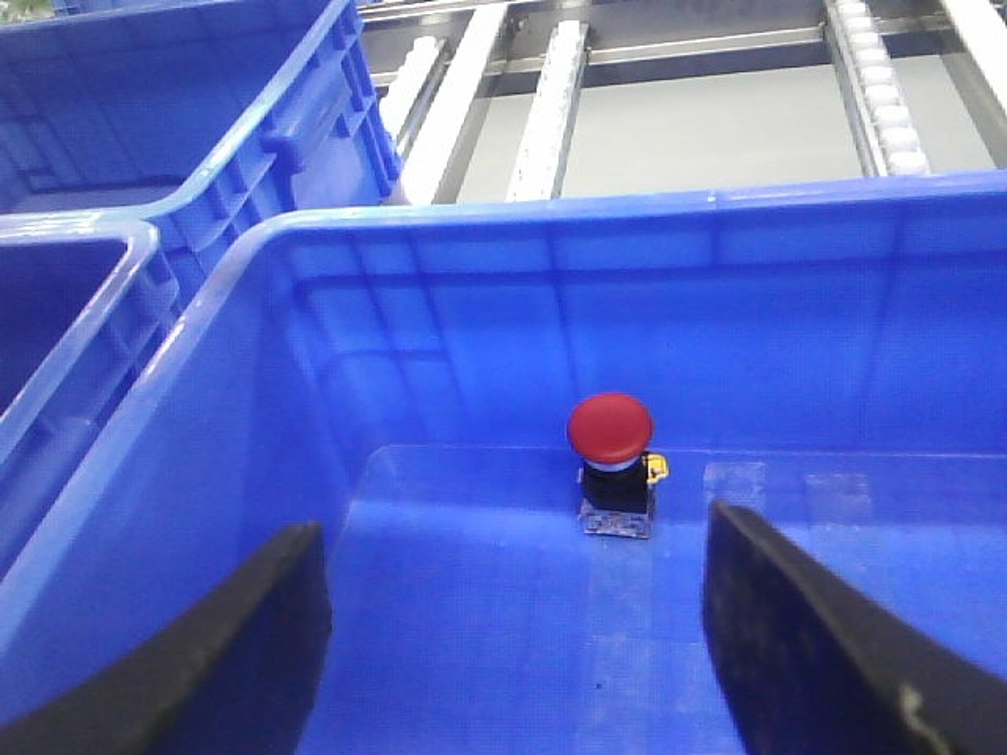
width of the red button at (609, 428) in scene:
3.7 centimeters.
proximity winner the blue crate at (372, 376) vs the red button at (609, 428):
The red button.
